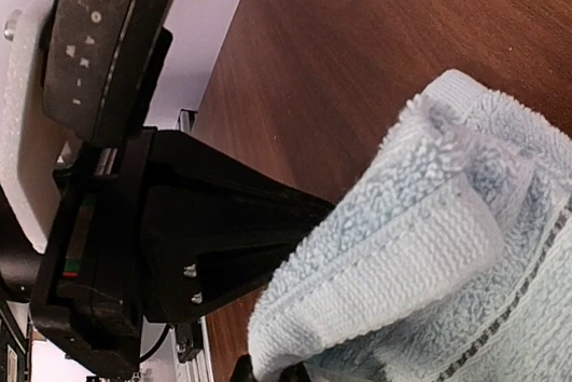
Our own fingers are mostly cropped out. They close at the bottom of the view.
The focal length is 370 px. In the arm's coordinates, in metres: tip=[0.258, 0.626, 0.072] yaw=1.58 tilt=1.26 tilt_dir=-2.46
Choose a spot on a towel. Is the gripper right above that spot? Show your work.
Towel: at (447, 285)
Where the gripper would land: (391, 355)
Offset right in the picture ≈ 0.057 m
Offset up in the picture ≈ 0.016 m
Picture right, in the arm's axes = (cos(yaw), sin(yaw)) = (cos(1.58), sin(1.58)) = (-0.009, 1.000)
Picture up, in the arm's axes = (-sin(yaw), cos(yaw)) = (-1.000, -0.009)
Move = offset right × picture right + offset up × picture up = 0.057 × (-0.009, 1.000) + 0.016 × (-1.000, -0.009) = (-0.017, 0.057) m
Goal = tip + move = (0.258, 0.626) + (-0.017, 0.057) = (0.241, 0.683) m
Length of the move = √((-0.017)² + 0.057²) = 0.059 m
Lined up (within 0.02 m)? 0.059 ≥ 0.02, so no
